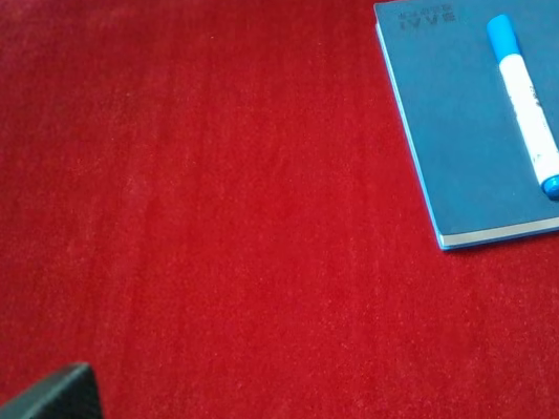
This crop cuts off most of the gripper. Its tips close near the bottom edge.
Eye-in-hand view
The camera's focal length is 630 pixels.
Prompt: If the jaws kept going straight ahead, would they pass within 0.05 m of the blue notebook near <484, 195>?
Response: nope

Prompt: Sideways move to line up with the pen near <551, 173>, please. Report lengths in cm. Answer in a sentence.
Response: Taken left-right from the claw, the pen near <551, 173> is located 12 cm to the right.

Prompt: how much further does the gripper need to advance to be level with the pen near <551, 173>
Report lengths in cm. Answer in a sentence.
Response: To be level with the pen near <551, 173>, the gripper must still advance 26 cm.

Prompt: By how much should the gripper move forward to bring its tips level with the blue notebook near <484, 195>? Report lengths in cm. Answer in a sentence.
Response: In the pointing direction, the distance still to close between the jaws and the blue notebook near <484, 195> is 27 cm.

